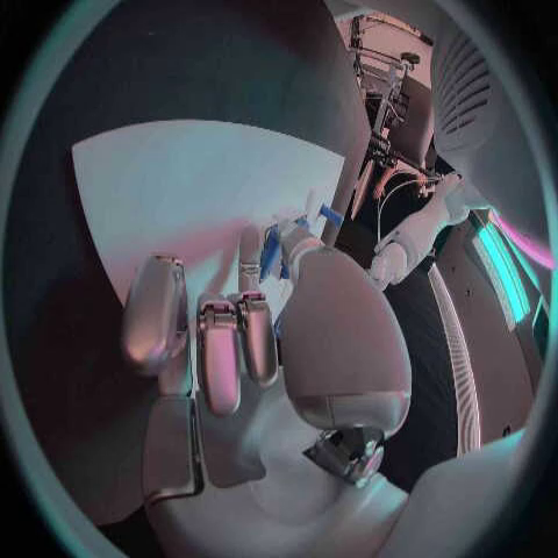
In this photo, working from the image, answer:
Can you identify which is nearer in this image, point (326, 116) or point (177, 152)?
point (177, 152)

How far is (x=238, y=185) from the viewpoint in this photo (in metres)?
0.10

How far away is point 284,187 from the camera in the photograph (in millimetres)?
150

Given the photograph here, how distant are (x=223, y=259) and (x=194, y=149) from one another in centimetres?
7.1

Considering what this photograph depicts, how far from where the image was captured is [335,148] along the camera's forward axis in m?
0.22

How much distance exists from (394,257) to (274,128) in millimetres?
401

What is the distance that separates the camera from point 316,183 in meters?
0.21

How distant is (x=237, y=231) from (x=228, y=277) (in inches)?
1.36

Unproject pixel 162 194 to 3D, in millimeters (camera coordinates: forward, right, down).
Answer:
(62, -57, -34)

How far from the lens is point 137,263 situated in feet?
0.21

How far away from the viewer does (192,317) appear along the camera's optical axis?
0.12 metres

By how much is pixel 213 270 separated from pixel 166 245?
45 millimetres

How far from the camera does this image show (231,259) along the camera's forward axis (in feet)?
0.43

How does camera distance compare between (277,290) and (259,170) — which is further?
(277,290)

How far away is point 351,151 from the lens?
0.32 meters

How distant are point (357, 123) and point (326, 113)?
8.73 inches

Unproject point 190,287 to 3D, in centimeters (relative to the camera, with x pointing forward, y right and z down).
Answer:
(10.3, -6.1, 0.5)

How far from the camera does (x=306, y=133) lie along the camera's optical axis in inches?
5.47

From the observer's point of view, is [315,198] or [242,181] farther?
[315,198]

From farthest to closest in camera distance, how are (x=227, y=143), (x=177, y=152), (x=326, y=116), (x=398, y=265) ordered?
(x=398, y=265) → (x=326, y=116) → (x=227, y=143) → (x=177, y=152)

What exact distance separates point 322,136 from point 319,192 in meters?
0.08

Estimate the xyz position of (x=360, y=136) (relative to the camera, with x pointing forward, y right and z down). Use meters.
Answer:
(0.351, 0.255, -0.339)

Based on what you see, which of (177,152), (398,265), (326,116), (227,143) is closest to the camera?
(177,152)
